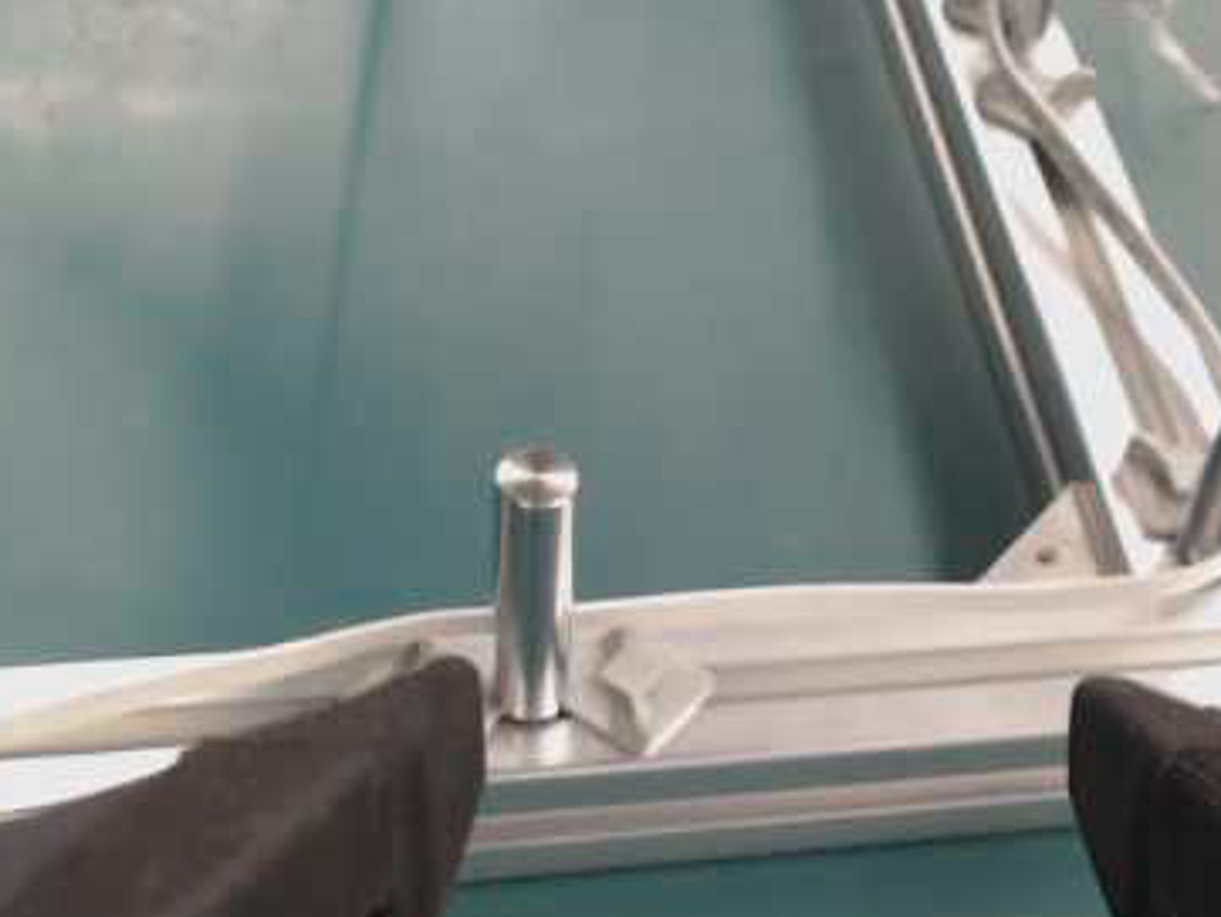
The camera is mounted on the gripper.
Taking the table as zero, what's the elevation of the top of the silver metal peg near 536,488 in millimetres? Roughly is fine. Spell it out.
Eighty-four millimetres.
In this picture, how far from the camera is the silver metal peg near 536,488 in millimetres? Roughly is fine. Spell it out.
Three hundred nine millimetres.
